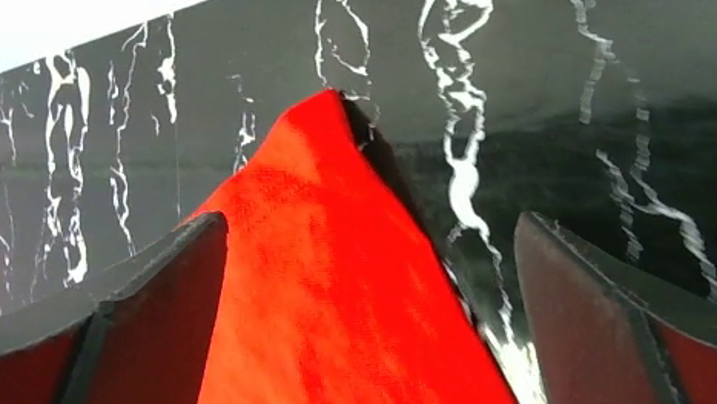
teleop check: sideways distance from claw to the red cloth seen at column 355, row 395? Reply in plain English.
For the red cloth: 0.5 cm to the left.
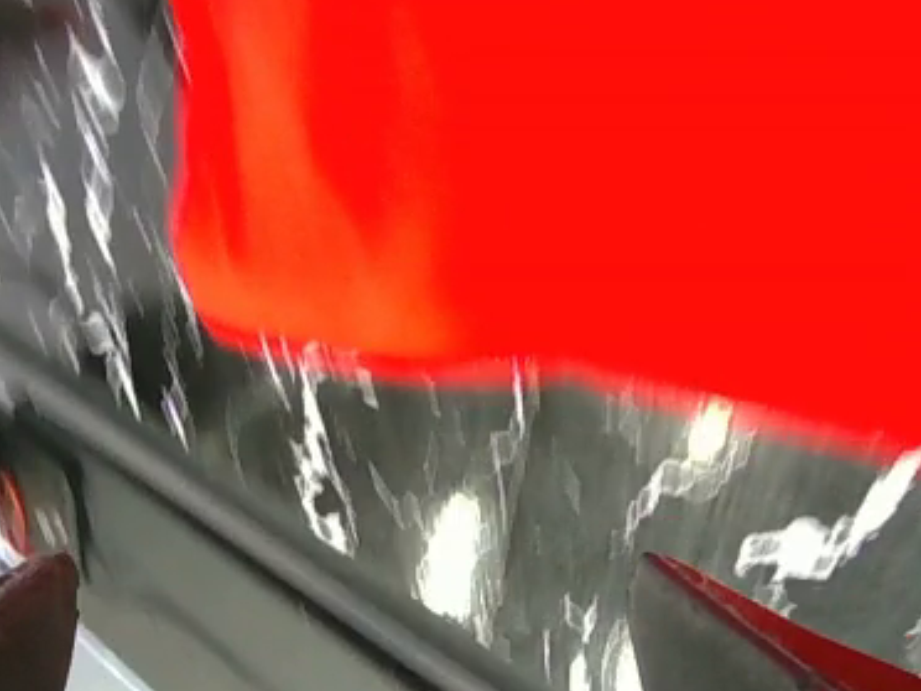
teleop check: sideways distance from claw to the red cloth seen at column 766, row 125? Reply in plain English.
For the red cloth: 7.7 cm to the right.
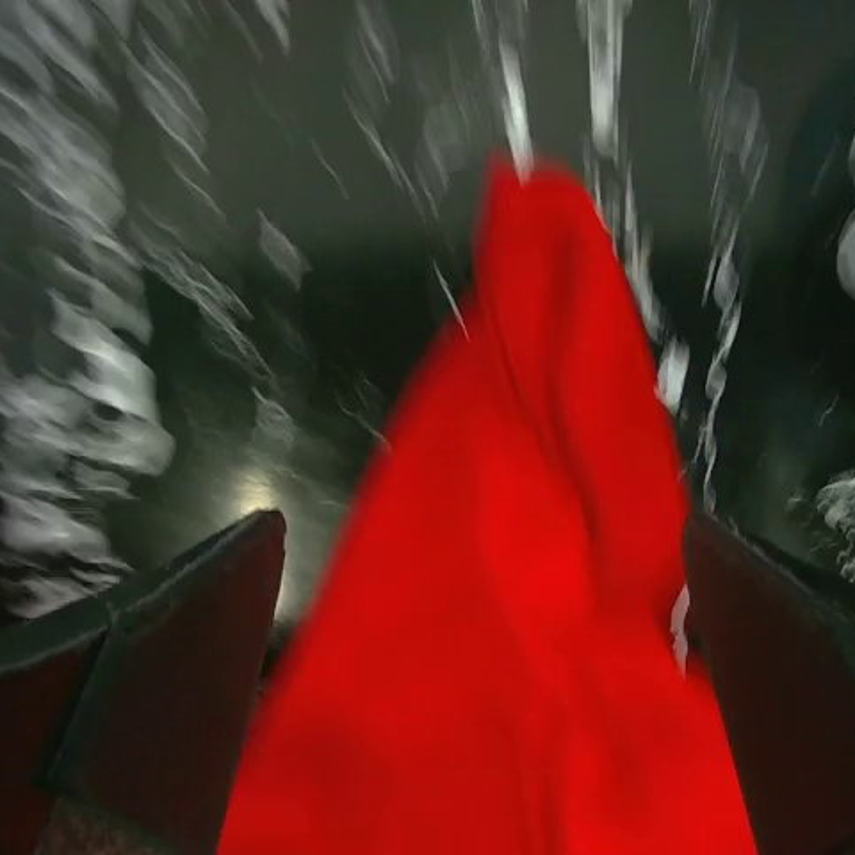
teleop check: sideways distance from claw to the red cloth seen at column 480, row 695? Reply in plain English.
For the red cloth: 0.2 cm to the left.
